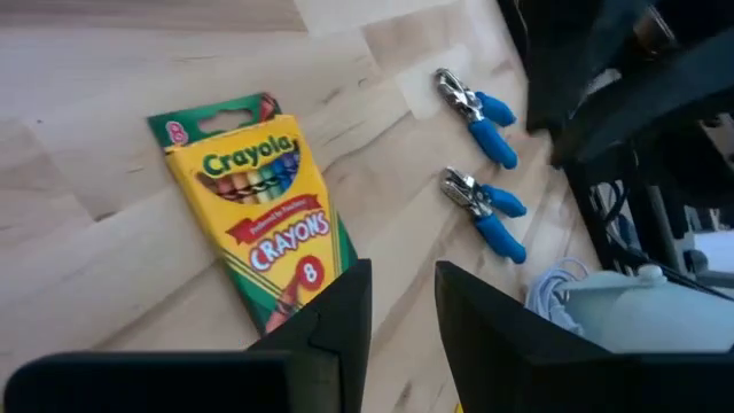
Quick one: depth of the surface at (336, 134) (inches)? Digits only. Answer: 9.4
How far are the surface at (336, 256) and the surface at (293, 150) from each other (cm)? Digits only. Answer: 6.2
